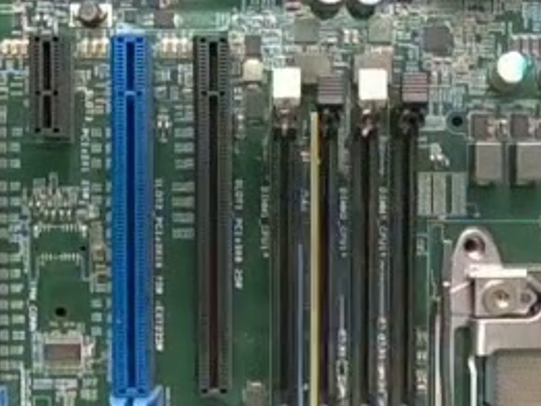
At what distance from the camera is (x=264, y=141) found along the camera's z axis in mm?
211

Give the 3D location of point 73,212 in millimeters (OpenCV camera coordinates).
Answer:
(-51, 2, 210)

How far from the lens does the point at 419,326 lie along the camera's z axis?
211 millimetres

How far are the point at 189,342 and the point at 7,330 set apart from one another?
4.7 centimetres

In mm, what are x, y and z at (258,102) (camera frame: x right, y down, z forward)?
(-3, -26, 211)

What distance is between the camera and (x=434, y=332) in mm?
211

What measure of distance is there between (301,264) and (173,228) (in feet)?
0.112

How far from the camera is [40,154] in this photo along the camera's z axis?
8.27 inches

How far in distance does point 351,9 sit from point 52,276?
10.3 centimetres

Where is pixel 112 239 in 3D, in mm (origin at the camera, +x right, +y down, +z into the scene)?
(-40, 9, 206)

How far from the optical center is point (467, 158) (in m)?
0.212

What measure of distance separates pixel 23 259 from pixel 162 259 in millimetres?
36

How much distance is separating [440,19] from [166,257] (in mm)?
94

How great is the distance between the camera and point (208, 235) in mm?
203

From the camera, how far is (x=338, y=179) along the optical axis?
0.210 meters

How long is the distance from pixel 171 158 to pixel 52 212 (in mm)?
34

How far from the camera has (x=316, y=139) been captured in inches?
7.95

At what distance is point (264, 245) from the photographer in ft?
0.691
